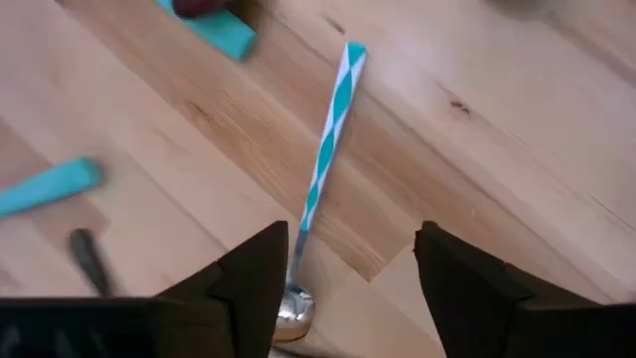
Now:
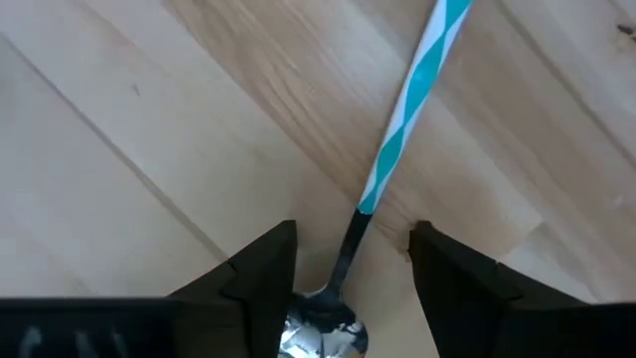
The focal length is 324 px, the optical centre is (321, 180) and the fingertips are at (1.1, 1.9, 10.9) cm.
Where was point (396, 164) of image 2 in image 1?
[317, 199]
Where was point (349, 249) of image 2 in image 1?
[298, 251]
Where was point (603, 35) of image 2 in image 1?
[442, 109]
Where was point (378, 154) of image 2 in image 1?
[307, 195]
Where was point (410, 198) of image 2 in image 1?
[337, 220]
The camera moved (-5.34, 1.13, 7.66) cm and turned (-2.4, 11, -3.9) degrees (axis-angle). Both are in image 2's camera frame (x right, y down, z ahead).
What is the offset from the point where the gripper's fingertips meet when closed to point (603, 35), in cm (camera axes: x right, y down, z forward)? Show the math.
Match in image 1: (442, 109)
Lens distortion: small
Without the rotation = (442, 109) rotated by (2.4, -11, 3.9) degrees = (381, 105)
Parallax in x = 381 - 603 = -222 px
Pixels from centre = 381 - 321 = 60 px
Depth = (focal length · move right - pixels from centre · move ahead) / parallax = (324 · (-5.34) - 60 · 7.66) / (-222) = (-1730.16 - 459.6) / (-222) = -2189.76 / (-222) = 9.9 cm
Right of the camera = (x - centre x) · depth / focal length = (603 - 321) · 9.9 / 324 = 8.6 cm
Down from the camera = (y - centre y) · depth / focal length = (35 - 180) · 9.9 / 324 = -4.4 cm
From the fingertips = (right, down, depth) - fingertips = (8.6, -4.4, 9.9) - (1.1, 1.9, 10.9) = (7.5, -6.3, -1.0) cm
If I closed now, would that point be between the fingertips? no
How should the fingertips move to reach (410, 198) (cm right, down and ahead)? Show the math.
Match in image 1: (337, 220)
Lens distortion: small
Without the rotation = (337, 220) rotated by (2.4, -11, 3.9) degrees = (272, 205)
Parallax in x = 272 - 410 = -138 px
Pixels from centre = 272 - 321 = -49 px
Depth = (focal length · move right - pixels from centre · move ahead) / parallax = (324 · (-5.34) - (-49) · 7.66) / (-138) = (-1730.16 - (-375.34)) / (-138) = -1354.82 / (-138) = 9.8 cm
Right of the camera = (x - centre x) · depth / focal length = (410 - 321) · 9.8 / 324 = 2.7 cm
Down from the camera = (y - centre y) · depth / focal length = (198 - 180) · 9.8 / 324 = 0.5 cm
From the fingertips = (right, down, depth) - fingertips = (2.7, 0.5, 9.8) - (1.1, 1.9, 10.9) = (1.6, -1.4, -1.1) cm
If I closed now, would that point be between the fingertips? maybe
